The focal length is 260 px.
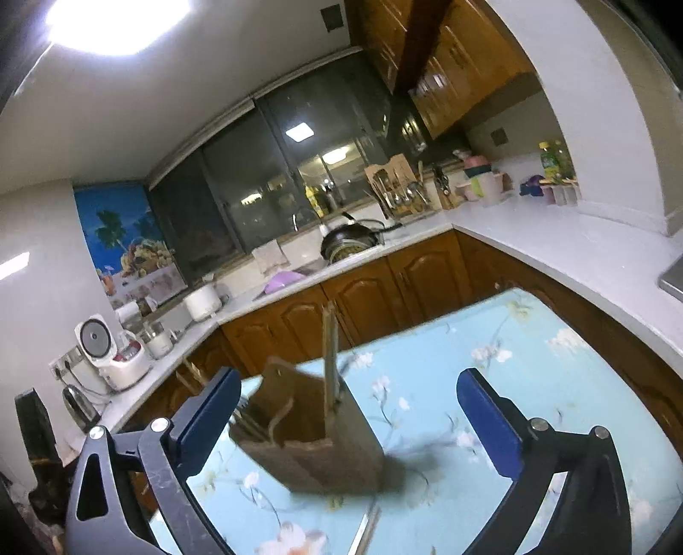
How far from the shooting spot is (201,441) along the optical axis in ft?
0.226

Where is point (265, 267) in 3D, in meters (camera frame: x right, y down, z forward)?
(-0.598, -0.187, 1.863)

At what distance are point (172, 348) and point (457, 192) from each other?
1.975m

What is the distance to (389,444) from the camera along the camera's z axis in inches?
12.42

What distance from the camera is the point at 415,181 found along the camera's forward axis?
1395 millimetres

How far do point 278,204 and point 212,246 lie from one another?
0.710 m

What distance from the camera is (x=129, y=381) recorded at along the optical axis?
0.912 meters

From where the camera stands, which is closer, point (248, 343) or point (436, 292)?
point (436, 292)

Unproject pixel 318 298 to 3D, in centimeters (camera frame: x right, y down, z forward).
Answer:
(-14.6, 2.8, 133.3)

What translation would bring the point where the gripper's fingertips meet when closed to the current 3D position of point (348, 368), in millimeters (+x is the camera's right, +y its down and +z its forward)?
(1, 119, 401)

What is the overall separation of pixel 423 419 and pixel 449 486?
0.119m

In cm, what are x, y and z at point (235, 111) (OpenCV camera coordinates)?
(-88.7, -144.7, 159.6)

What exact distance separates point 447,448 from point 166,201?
265.3cm

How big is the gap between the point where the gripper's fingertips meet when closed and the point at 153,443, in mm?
97

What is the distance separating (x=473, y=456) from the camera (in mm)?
238

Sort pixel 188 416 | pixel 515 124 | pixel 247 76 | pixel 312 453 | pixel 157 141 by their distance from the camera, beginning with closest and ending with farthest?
pixel 188 416, pixel 312 453, pixel 515 124, pixel 247 76, pixel 157 141

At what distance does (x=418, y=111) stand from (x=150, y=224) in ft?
7.822

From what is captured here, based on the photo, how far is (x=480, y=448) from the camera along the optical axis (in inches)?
9.49

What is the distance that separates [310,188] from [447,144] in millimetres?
1046

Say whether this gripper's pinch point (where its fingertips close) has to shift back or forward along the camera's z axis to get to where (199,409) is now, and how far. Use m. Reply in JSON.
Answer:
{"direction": "back", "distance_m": 0.054}

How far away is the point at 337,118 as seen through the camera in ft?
5.336

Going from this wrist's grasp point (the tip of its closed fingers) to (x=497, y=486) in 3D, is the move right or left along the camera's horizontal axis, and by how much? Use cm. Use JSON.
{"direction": "right", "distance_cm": 15.6}

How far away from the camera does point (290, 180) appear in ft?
5.942

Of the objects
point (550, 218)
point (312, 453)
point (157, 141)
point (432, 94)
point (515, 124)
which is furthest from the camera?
point (157, 141)

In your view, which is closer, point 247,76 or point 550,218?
point 550,218

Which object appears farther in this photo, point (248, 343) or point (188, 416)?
point (248, 343)

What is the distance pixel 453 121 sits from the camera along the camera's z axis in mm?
1088
